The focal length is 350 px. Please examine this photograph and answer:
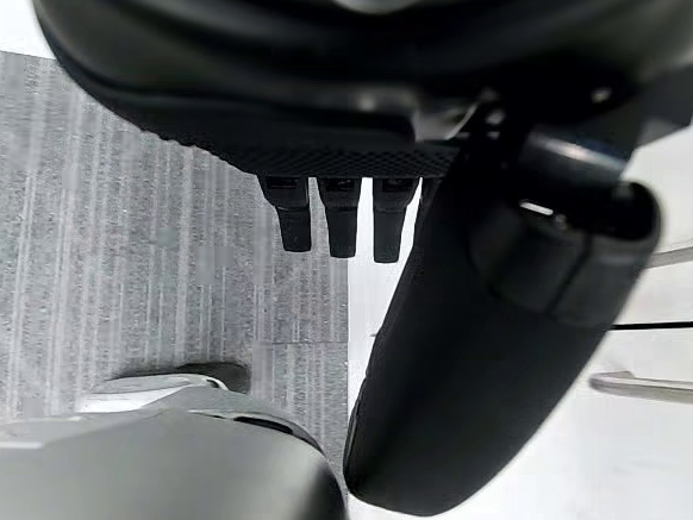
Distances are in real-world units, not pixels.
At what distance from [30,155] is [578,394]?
74.0cm

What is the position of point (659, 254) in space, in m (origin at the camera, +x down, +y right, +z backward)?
(-0.003, 0.165, -0.180)

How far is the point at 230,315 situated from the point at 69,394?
23.6cm

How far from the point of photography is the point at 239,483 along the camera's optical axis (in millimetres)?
88

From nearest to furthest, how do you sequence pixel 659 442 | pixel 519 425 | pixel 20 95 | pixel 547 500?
pixel 519 425, pixel 659 442, pixel 547 500, pixel 20 95

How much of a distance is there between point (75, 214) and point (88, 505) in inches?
22.59

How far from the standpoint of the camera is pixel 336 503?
0.335 feet

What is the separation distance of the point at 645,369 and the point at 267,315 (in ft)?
1.71

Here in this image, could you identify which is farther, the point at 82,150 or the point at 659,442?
the point at 82,150

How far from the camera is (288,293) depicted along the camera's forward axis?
625 millimetres

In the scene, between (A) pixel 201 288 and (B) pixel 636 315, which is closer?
(B) pixel 636 315

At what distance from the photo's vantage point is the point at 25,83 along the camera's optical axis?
56.6 cm

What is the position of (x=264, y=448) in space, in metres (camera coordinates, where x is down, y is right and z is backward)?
(0.054, -0.023, -0.100)

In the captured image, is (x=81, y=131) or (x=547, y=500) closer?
(x=547, y=500)

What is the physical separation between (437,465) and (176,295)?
0.58 m

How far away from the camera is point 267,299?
61.2 cm

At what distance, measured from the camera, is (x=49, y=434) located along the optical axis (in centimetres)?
12.1

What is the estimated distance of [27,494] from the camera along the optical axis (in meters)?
0.10

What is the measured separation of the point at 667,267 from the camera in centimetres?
17.6

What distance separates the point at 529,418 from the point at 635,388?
18.4cm

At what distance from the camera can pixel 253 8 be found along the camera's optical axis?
4.1 cm

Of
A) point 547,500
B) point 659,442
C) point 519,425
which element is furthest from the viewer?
point 547,500

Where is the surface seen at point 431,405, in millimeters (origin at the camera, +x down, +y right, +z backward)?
(25, 15, -58)
